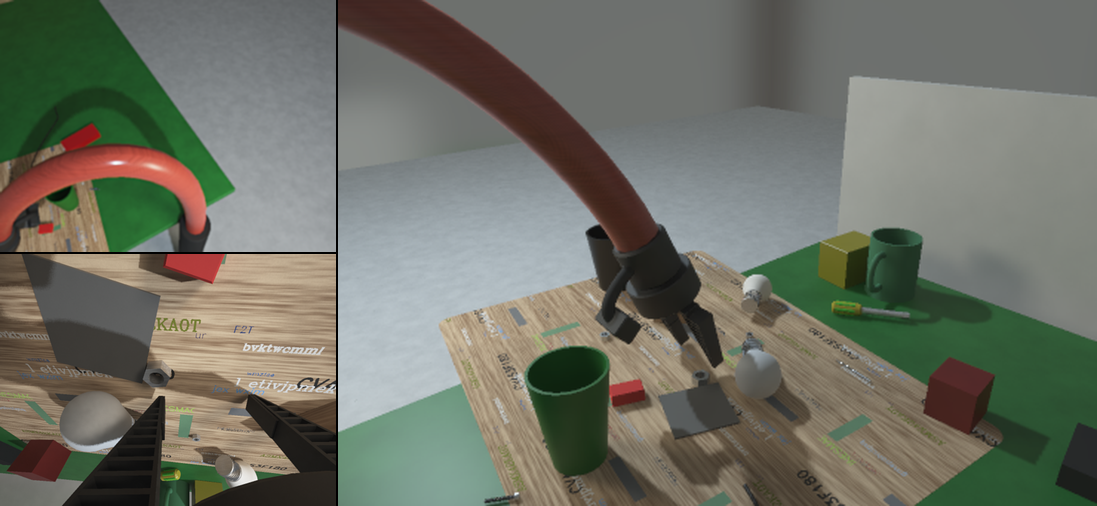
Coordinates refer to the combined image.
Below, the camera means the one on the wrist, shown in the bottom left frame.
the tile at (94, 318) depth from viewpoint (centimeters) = 9.5
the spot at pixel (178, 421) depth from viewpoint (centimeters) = 17.4
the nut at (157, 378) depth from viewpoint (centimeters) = 12.4
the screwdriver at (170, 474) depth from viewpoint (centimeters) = 28.3
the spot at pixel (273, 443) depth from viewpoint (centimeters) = 18.6
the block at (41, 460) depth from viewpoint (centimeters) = 23.1
